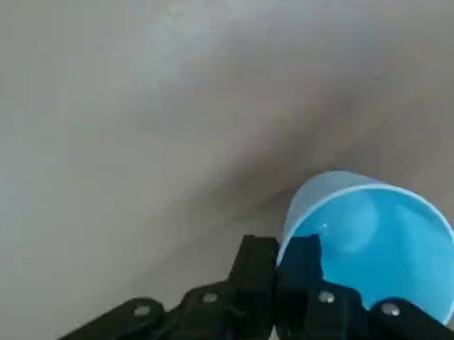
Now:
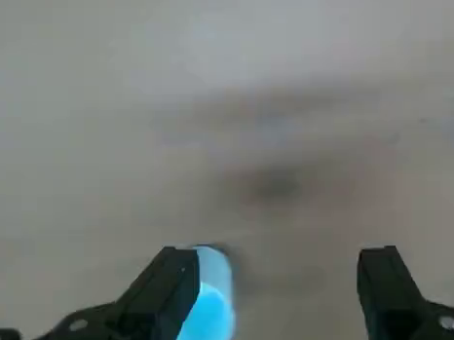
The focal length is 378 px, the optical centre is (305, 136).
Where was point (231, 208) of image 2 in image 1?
[307, 125]
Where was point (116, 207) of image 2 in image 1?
[141, 189]
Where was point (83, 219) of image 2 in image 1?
[103, 224]
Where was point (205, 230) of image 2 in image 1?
[281, 172]
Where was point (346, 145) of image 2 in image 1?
out of view
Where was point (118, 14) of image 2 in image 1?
out of view
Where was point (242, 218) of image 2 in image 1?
[328, 134]
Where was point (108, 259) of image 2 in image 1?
[165, 266]
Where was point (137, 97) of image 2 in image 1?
[93, 5]
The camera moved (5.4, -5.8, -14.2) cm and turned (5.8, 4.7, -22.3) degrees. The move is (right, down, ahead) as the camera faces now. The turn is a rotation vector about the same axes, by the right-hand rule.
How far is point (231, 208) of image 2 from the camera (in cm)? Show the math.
Match in image 1: (307, 125)
Lens distortion: small
With the camera's turn undone = (307, 125) rotated by (-5.8, -4.7, 22.3) degrees = (273, 158)
Disparity in y = 158 - 208 = -50 px
Pixels from centre = 158 - 136 = 22 px
Depth = (focal length · move down - pixels from centre · move ahead) / disparity = (378 · (-5.8) - 22 · (-14.2)) / (-50) = (-2192.4 - (-312.4)) / (-50) = -1880 / (-50) = 37.6 cm
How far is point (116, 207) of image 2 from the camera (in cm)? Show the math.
Match in image 1: (141, 189)
Lens distortion: small
With the camera's turn undone = (141, 189) rotated by (-5.8, -4.7, 22.3) degrees = (85, 154)
Disparity in y = 154 - 207 = -53 px
Pixels from centre = 154 - 136 = 18 px
Depth = (focal length · move down - pixels from centre · move ahead) / disparity = (378 · (-5.8) - 18 · (-14.2)) / (-53) = (-2192.4 - (-255.6)) / (-53) = -1936.8 / (-53) = 36.5 cm
